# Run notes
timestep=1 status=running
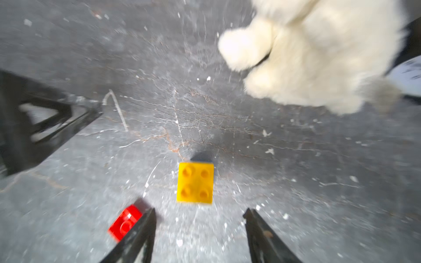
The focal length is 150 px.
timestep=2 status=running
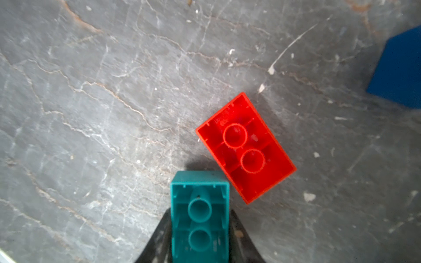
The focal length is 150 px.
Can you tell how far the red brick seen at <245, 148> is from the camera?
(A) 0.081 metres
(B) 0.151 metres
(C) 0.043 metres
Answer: A
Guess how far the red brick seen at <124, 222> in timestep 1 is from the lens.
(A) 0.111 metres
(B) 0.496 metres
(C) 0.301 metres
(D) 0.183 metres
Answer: D
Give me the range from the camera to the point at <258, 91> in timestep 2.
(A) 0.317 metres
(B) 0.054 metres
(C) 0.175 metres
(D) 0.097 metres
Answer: D
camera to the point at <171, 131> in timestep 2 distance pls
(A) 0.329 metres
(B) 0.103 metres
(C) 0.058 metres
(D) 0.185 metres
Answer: B
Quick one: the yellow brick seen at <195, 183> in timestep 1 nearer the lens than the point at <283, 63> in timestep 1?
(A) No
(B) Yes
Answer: B
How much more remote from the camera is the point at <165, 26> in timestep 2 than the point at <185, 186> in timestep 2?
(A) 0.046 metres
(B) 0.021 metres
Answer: B
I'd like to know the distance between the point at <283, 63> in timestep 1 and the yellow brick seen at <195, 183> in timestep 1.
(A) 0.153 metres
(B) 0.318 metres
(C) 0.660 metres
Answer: A
